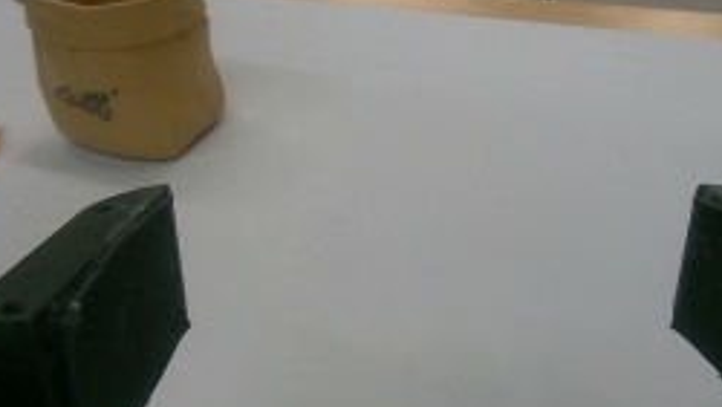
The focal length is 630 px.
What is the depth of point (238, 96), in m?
0.35
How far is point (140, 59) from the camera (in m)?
0.27
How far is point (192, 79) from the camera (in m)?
0.29
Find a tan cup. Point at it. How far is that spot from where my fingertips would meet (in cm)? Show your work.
Where the fingertips would meet: at (435, 273), depth ~ 11.2 cm
Tan cup: at (128, 79), depth ~ 27.4 cm
Ahead = object depth - fingertip depth = 27.4 - 11.2 = 16.2 cm
Right of the fingertips ~ -12.1 cm
Down from the fingertips ~ -7.5 cm
Distance = sqrt(ahead**2 + right**2 + down**2) = sqrt(16.2**2 + (-12.1)**2 + (-7.5)**2) = 21.6 cm
